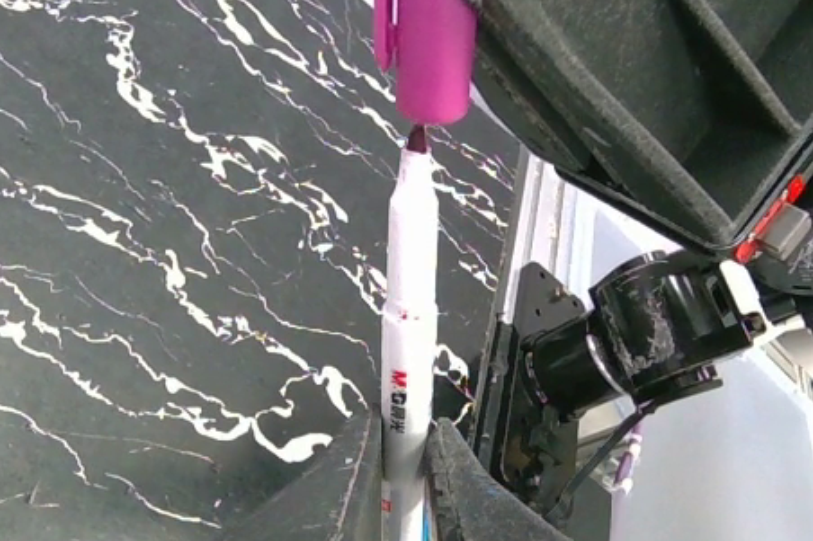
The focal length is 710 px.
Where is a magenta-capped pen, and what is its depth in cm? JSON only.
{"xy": [427, 40], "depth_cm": 9.4}
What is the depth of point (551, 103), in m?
0.115
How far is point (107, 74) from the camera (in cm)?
36.5
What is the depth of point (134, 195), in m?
0.348
